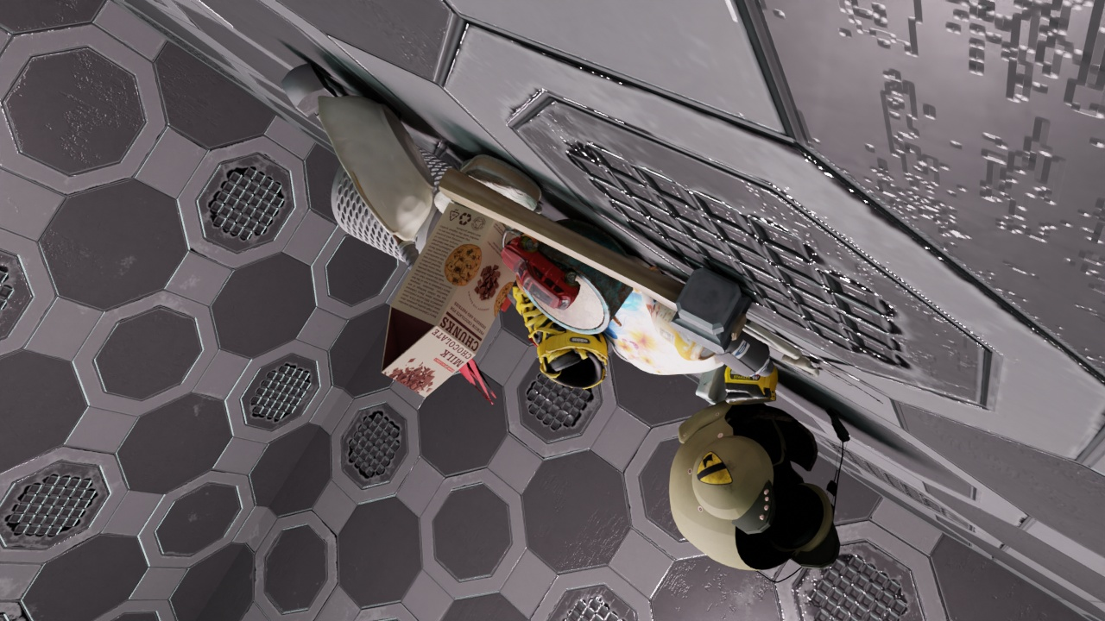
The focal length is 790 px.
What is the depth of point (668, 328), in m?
0.779
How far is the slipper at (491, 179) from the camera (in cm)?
89.9
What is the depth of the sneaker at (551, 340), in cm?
103.2
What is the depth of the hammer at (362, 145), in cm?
98.5
